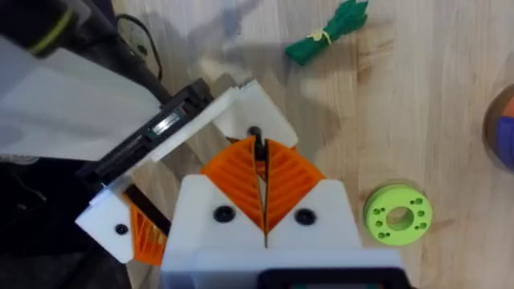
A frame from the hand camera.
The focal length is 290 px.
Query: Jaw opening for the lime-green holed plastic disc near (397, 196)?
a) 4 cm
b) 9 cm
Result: b)
